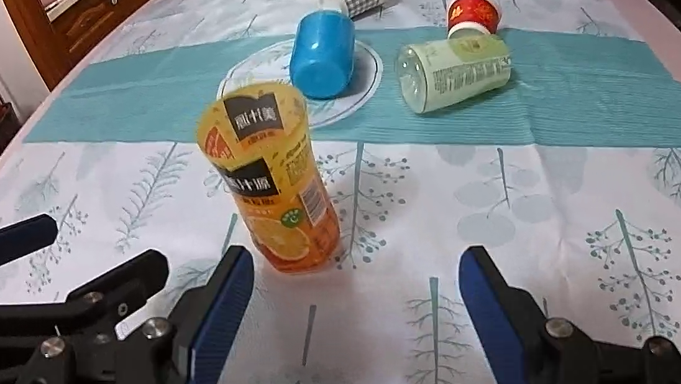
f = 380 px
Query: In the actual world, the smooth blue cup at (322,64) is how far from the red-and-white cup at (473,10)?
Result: 18.7 cm.
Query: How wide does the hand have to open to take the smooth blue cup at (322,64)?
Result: 6.5 cm.
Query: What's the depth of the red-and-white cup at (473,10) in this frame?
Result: 40.3 cm.
